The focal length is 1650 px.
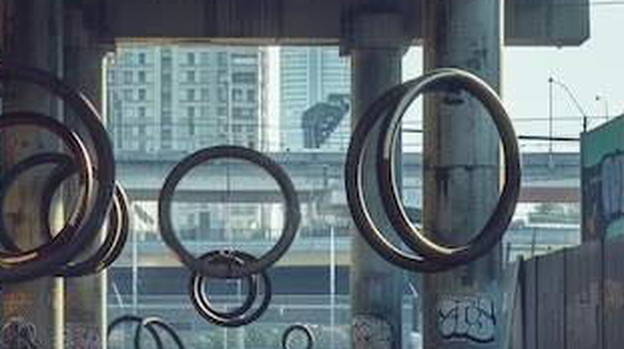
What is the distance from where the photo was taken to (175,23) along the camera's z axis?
51029 millimetres

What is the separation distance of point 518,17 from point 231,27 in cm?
879

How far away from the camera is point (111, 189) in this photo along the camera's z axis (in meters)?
22.5

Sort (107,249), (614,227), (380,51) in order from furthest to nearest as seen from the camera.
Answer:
(614,227), (380,51), (107,249)

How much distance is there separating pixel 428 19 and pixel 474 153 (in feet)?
10.3

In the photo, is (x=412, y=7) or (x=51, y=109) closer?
(x=51, y=109)

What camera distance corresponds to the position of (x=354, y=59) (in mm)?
51083

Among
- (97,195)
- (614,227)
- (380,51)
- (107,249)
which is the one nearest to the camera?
(97,195)

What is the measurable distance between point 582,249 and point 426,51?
42.5 ft

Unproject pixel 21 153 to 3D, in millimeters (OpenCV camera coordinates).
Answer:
(-6872, -503, 38739)

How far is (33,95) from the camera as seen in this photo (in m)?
39.3

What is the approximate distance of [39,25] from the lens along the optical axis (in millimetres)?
40010

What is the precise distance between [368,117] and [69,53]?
26.9 m

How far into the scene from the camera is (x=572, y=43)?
51.0 metres

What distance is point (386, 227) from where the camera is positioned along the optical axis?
52.8 metres

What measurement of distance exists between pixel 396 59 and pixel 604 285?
10927 millimetres

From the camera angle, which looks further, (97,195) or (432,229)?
(432,229)

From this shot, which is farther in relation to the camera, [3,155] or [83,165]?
[3,155]

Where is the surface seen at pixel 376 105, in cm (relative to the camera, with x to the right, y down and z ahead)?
(93, -101, 2422)

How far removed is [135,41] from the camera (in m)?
52.6

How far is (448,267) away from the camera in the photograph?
2419 cm

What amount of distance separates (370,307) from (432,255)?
2726 cm

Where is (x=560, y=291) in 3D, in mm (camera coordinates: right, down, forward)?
(7288, 3448, 48719)
